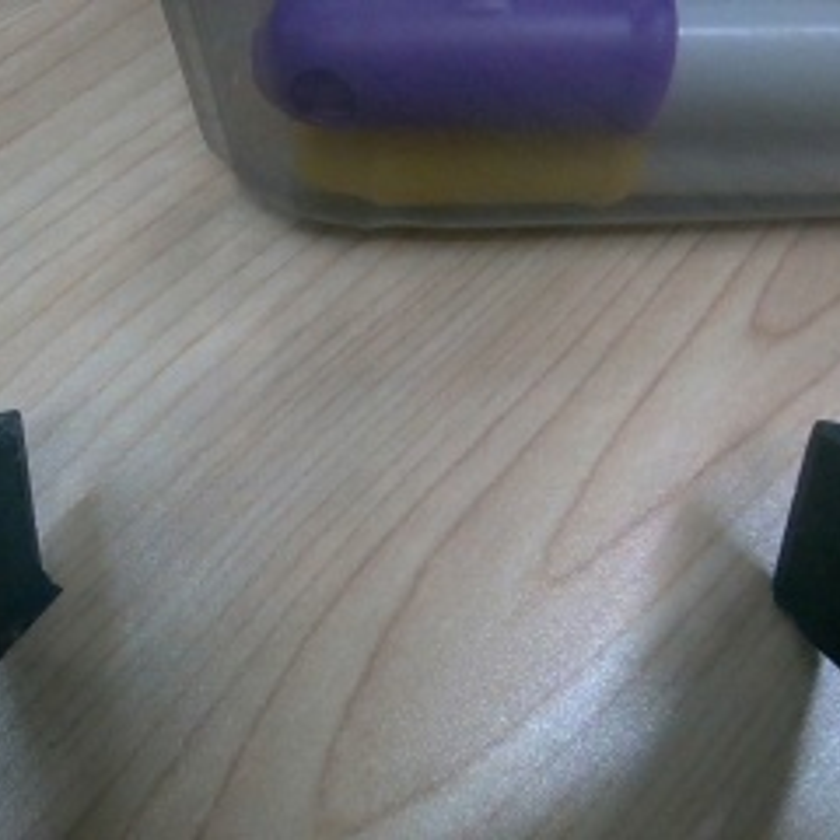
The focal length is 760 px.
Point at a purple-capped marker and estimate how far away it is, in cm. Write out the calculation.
Pixel: (502, 64)
Endpoints: (257, 66), (670, 66)
Span in the image = 670 − 257 = 413 px
Real span ≈ 4.8 cm
Distance from the camera = focal length × real span / span in the image = 760 × 4.8 / 413 = 8.8 cm
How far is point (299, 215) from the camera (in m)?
0.118
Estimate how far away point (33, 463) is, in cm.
10.4
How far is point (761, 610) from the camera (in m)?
0.097
